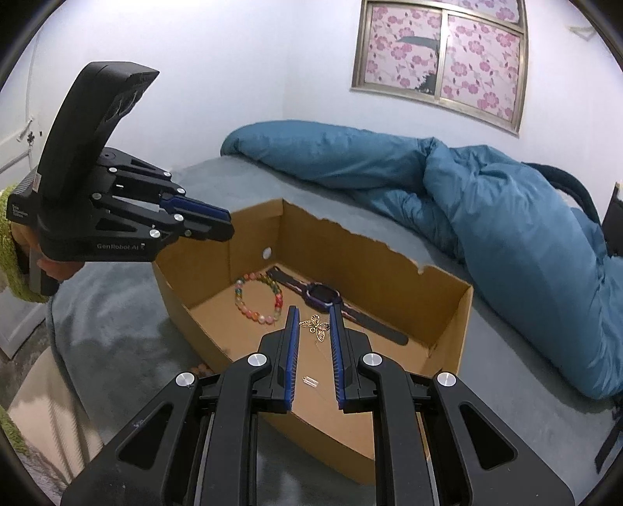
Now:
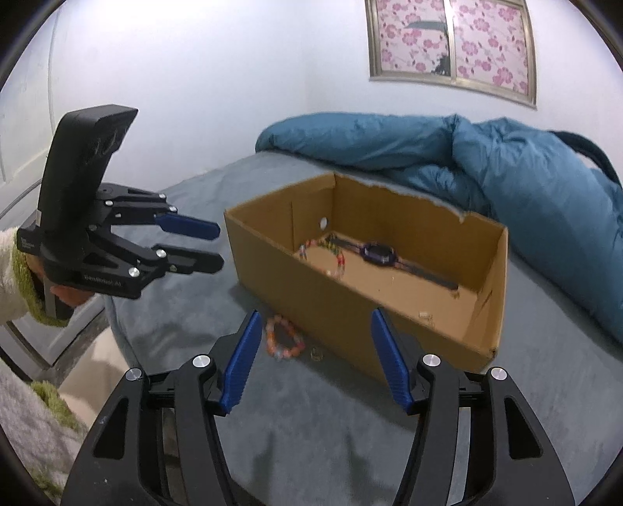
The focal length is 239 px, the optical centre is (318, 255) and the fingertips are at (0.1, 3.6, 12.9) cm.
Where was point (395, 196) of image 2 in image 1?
[347, 234]
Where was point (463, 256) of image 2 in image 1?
[418, 309]
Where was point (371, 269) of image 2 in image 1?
[312, 314]
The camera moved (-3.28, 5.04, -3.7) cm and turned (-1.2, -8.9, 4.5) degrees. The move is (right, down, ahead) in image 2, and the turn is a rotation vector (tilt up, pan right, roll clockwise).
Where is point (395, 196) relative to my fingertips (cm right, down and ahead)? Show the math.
In image 1: (347, 234)
Lens distortion: too large to triangulate
Estimated depth ≈ 33.6 cm
Right of the camera ≈ 11.5 cm
Down from the camera ≈ -8.9 cm
Offset = (right, down, depth) - fingertips = (11.5, -8.9, 33.6) - (0.1, 3.6, 12.9) = (11.4, -12.5, 20.7) cm
Between the fingers? no
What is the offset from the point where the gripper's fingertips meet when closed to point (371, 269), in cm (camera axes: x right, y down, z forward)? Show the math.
In image 1: (312, 314)
Lens distortion: small
Without the rotation = (312, 314) rotated by (1.2, 8.9, -4.5) degrees = (354, 308)
Disparity in y = 308 - 269 = 39 px
Pixels from centre = 308 - 255 = 53 px
Depth = (focal length * move down - pixels from centre * move ahead) / disparity = (239 * 5.04 - 53 * (-3.7)) / 39 = (1204.56 - (-196.1)) / 39 = 1400.66 / 39 = 35.9 cm
Right of the camera = (x - centre x) * depth / focal length = (371 - 318) * 35.9 / 239 = 8.0 cm
Down from the camera = (y - centre y) * depth / focal length = (269 - 255) * 35.9 / 239 = 2.1 cm
Offset = (right, down, depth) - fingertips = (8.0, 2.1, 35.9) - (0.1, 3.6, 12.9) = (7.9, -1.5, 23.0) cm
Between the fingers? no
